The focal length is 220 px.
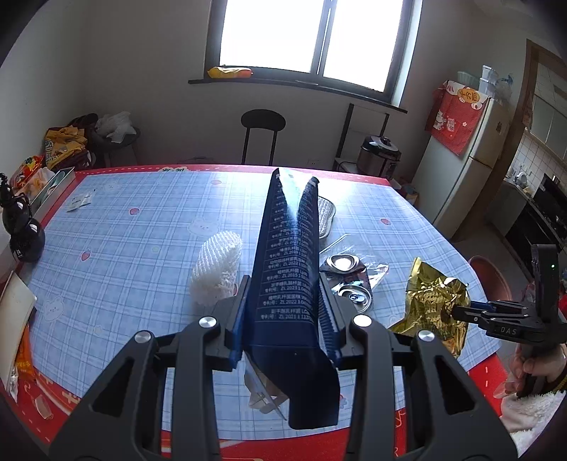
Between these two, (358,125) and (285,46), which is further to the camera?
(358,125)

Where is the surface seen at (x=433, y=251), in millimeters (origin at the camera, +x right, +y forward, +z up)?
(367, 444, -59)

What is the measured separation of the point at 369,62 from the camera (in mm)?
1213

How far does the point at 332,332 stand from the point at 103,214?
1.850 feet

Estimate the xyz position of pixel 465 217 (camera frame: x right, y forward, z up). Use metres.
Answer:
(1.697, 1.530, 0.095)

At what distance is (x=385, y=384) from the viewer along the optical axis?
45 millimetres

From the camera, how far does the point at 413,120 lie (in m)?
1.437

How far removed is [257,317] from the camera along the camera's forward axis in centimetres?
8.6

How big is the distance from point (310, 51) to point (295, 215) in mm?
1525

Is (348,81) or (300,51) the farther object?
(348,81)

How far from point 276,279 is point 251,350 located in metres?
0.034

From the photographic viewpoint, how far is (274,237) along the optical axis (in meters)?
0.114

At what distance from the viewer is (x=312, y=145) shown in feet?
4.789

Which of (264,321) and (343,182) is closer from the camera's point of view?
(264,321)

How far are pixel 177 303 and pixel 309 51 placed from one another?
1.546 m

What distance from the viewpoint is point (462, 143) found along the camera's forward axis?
1109 mm

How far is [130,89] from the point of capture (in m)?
0.839

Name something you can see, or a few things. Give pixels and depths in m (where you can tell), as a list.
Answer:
- crushed can (349, 280): 0.341 m
- dark blue carton (288, 269): 0.099 m
- black bottle (23, 227)
- gold bag (434, 297): 0.208 m
- white foam net (218, 269)
